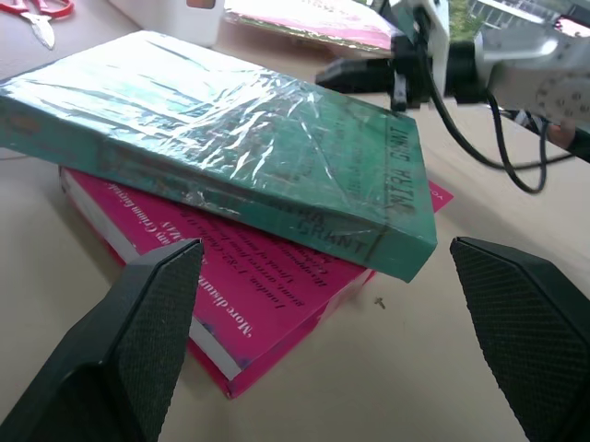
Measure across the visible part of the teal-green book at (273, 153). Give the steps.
Actual size ~ 21.2 cm
Edges: (29, 72), (432, 206)
Size in pixels = sqrt((432 - 29)**2 + (206 - 72)**2) = 425 px
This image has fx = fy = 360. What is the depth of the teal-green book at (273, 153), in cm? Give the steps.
Distance = focal length * actual size / size in pixels = 360 * 21.2 / 425 = 18.0 cm
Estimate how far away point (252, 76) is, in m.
0.25
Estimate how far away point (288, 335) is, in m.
0.14
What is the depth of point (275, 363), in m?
0.16
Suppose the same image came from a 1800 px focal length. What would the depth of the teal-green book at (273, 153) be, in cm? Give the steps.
Distance = focal length * actual size / size in pixels = 1800 * 21.2 / 425 = 89.8 cm
